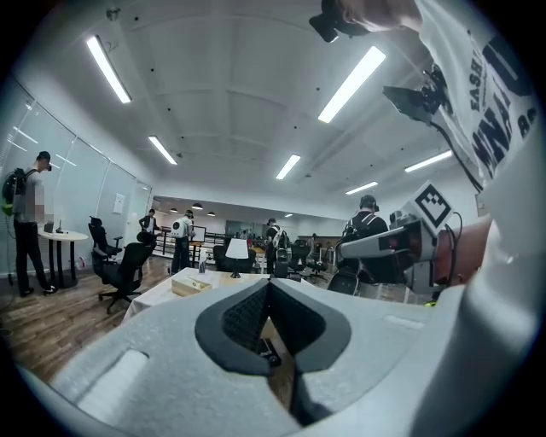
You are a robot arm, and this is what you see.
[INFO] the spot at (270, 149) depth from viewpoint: 360.4 centimeters
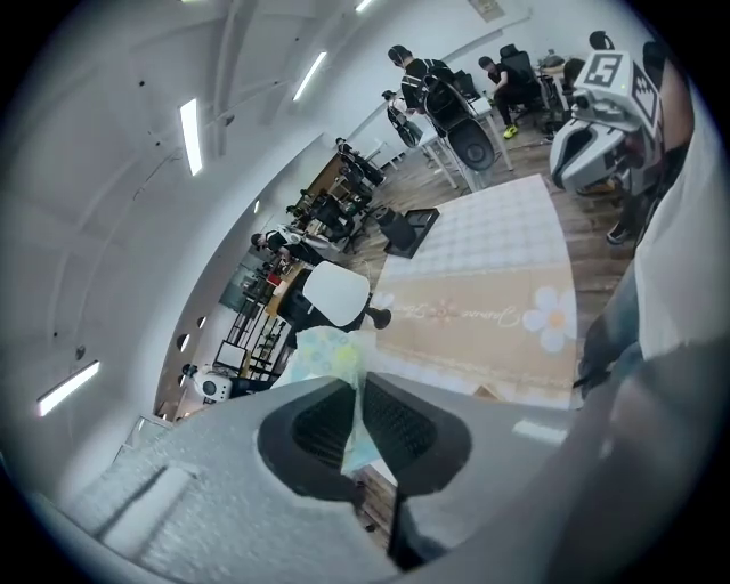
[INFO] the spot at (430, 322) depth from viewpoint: 57.9 centimeters
